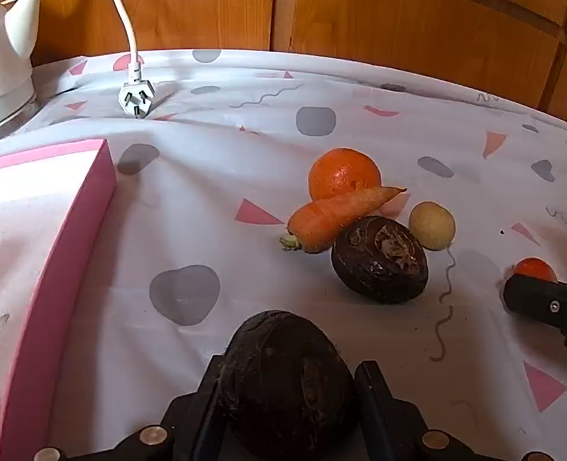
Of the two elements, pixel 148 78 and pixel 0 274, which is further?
pixel 148 78

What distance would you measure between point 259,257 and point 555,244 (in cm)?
21.2

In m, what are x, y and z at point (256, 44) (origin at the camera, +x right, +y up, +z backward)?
(-0.033, 0.220, -0.388)

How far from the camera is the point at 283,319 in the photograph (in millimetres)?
107

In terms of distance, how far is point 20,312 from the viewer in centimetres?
12.4

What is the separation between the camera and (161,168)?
0.702ft

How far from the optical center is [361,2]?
35.4 centimetres

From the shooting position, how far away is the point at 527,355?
0.134 m

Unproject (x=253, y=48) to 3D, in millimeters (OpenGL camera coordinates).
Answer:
(-36, 216, -391)

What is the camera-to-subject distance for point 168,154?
8.92 inches

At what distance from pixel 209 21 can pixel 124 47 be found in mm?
109

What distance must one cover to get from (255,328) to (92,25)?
1.436ft

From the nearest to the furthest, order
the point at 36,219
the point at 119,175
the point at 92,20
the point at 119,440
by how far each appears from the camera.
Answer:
the point at 119,440 < the point at 36,219 < the point at 119,175 < the point at 92,20

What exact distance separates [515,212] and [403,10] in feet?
0.909

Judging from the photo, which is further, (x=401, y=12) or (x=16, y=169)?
(x=401, y=12)

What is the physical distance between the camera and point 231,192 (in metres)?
0.203

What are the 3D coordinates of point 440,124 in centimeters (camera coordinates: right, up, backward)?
(13.3, 9.4, -28.1)

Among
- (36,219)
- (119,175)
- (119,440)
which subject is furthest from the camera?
(119,175)

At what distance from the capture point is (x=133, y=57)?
0.271 m

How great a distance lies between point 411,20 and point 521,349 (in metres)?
0.385

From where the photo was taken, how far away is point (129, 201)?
18.9 centimetres

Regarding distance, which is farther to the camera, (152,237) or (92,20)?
(92,20)

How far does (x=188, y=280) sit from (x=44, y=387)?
7.4 centimetres
